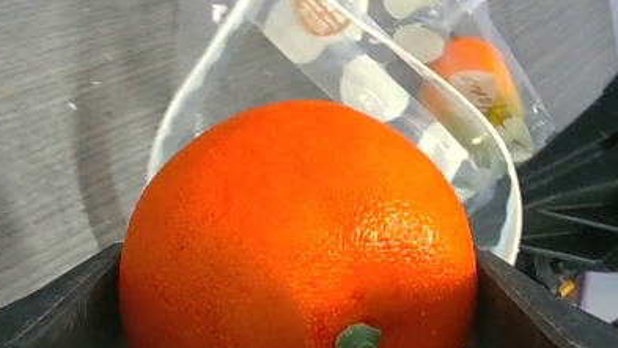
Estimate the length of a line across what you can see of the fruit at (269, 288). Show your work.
Physical span ≈ 6.9 cm
Opposite edges: (126, 333), (467, 228)
Span in pixels = √((467 - 126)² + (333 - 228)²) = 357 px
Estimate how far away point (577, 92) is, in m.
0.57
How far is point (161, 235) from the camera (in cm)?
11.1
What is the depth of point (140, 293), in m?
0.11
